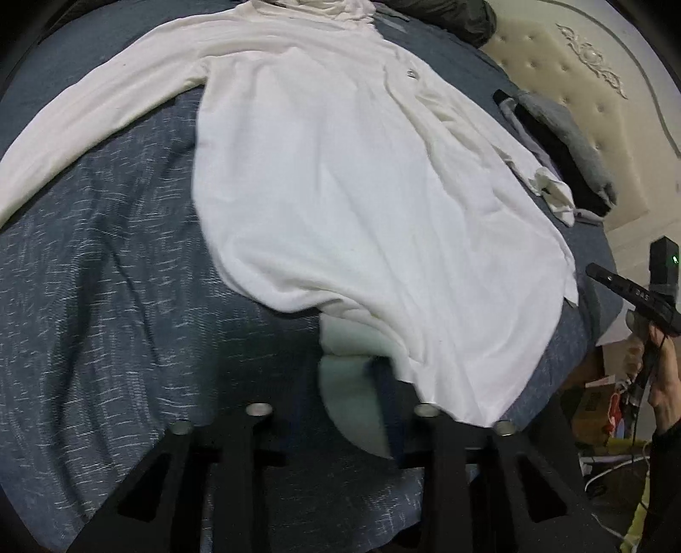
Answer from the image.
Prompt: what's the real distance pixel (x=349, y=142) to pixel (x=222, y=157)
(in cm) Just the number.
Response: 10.1

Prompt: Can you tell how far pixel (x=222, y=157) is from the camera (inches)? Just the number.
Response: 5.8

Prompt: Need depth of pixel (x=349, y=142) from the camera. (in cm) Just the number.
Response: 19.0

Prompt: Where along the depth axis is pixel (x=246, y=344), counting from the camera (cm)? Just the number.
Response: 12.9

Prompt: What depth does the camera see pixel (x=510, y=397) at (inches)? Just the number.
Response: 7.1

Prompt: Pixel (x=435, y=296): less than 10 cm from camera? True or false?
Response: false

